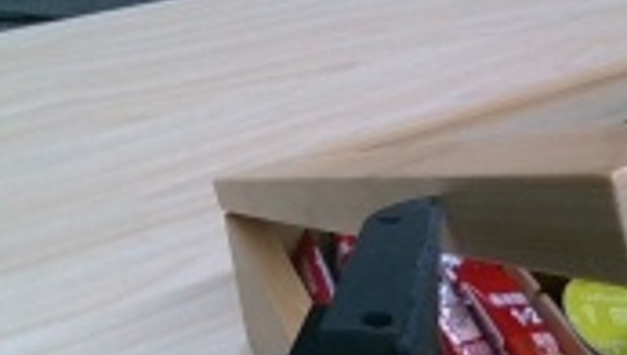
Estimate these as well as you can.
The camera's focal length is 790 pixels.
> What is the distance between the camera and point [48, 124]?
Around 45.2 cm.
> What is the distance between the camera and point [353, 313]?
Around 8.2 cm.
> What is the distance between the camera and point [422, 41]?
Around 50.5 cm.
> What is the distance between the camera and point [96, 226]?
Around 39.3 cm.
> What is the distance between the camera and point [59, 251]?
Around 38.1 cm.
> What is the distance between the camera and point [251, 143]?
Around 43.5 cm.
